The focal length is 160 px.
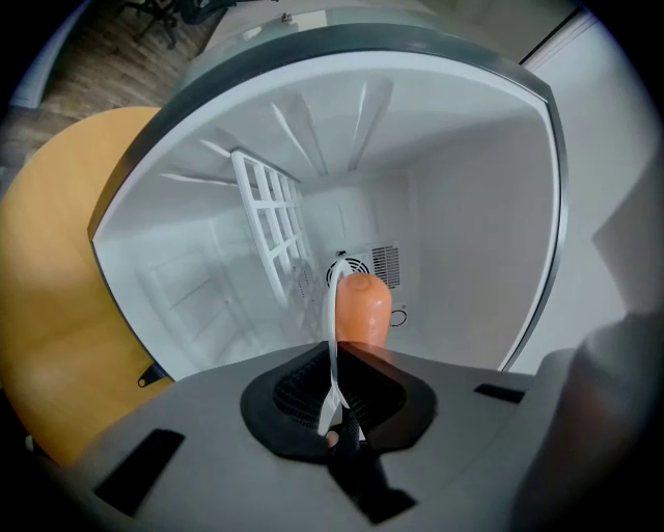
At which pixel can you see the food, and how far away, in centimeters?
[363,307], 11.3 centimeters

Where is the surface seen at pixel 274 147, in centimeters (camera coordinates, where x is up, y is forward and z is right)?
(8.1, 8.9, -4.1)

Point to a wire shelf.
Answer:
(272,222)

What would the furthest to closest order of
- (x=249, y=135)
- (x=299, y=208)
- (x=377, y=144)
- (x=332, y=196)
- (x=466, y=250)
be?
(x=332, y=196) > (x=299, y=208) > (x=466, y=250) > (x=377, y=144) > (x=249, y=135)

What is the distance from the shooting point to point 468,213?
0.127m

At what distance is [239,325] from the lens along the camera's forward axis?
0.303 meters

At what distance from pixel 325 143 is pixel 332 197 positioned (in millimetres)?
143

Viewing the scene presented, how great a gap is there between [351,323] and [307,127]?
135 millimetres

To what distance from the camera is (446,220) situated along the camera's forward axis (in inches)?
6.63

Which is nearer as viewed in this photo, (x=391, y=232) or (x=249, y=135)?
(x=249, y=135)

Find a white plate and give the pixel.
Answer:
(333, 329)

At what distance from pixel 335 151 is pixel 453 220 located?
0.497 ft

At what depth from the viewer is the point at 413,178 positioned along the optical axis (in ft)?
0.703

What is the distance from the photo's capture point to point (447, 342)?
0.203 metres

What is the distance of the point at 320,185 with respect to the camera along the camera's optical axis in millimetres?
233

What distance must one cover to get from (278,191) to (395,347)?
0.360 metres

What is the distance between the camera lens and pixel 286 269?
0.131m

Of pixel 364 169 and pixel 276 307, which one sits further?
pixel 276 307

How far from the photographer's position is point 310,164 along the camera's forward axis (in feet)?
0.480

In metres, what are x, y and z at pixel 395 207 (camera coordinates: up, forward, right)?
(0.098, 0.246, 0.105)
